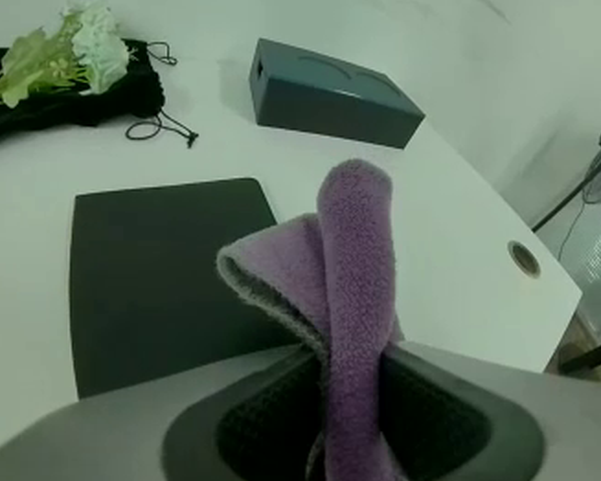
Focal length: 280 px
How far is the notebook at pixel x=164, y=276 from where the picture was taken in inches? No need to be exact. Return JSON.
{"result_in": 7}
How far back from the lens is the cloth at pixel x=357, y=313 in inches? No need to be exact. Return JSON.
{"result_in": 4}
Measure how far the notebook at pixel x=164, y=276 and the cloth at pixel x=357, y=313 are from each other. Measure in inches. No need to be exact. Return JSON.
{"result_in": 5}
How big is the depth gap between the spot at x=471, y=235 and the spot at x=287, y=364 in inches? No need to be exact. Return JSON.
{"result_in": 9}
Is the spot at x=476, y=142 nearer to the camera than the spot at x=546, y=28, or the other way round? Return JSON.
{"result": "spot at x=546, y=28"}
